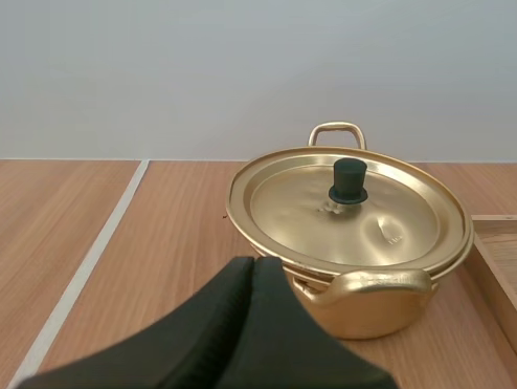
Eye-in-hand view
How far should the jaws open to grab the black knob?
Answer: 2.0 cm.
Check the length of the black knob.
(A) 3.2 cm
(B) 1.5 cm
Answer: A
